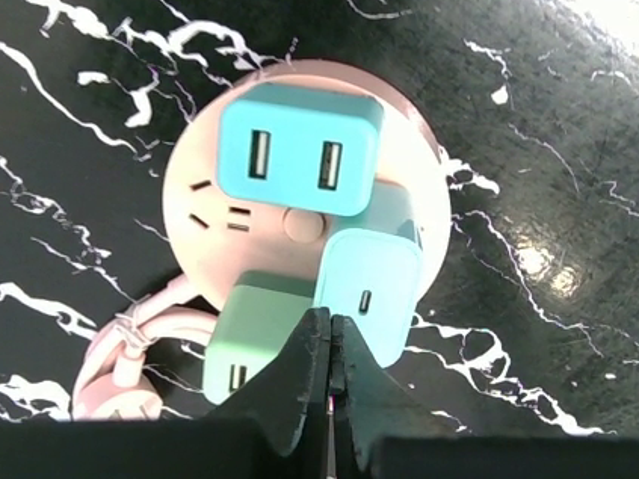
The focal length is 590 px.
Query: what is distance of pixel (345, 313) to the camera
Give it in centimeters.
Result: Approx. 16.3 centimetres
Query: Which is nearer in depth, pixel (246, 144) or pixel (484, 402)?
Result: Pixel (246, 144)
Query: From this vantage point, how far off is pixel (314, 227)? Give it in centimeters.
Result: Approx. 20.3 centimetres
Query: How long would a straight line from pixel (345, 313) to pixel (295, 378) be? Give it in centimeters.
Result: Approx. 6.6 centimetres
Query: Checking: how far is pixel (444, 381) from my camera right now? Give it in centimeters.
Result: Approx. 25.9 centimetres
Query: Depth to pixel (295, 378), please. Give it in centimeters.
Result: Approx. 9.8 centimetres
